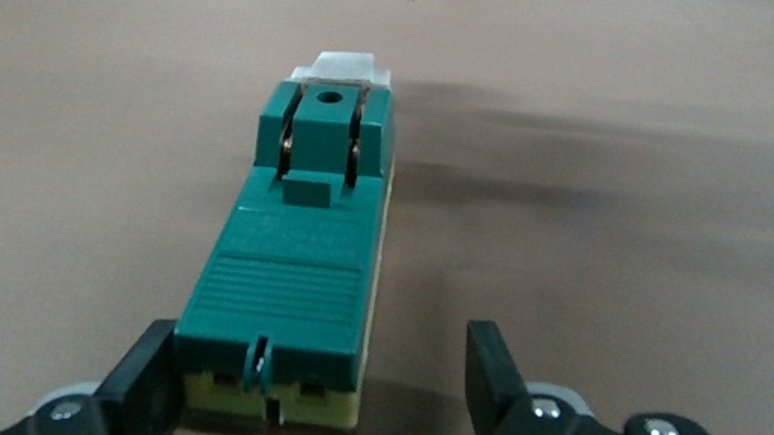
the switch at column 310, row 249 - width	0.04 metres
the switch at column 310, row 249 z-depth	0.16 metres
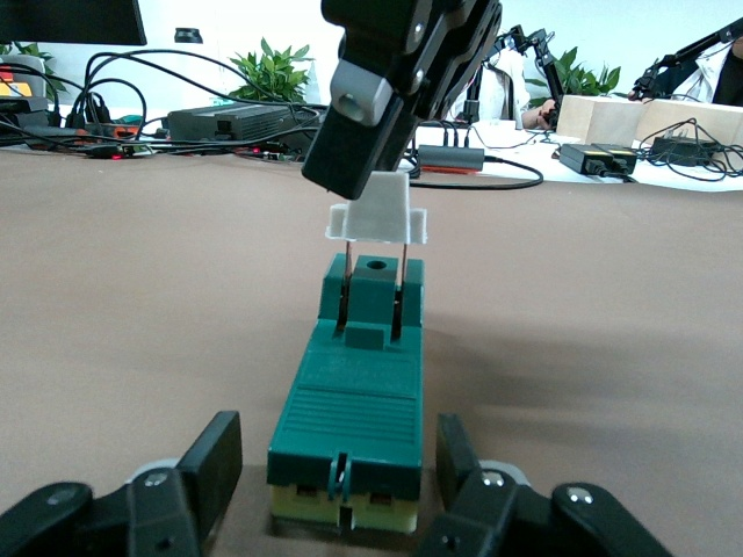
the block at column 354, row 395 - width	0.04 metres
the white lever at column 379, row 221 z-depth	0.18 metres
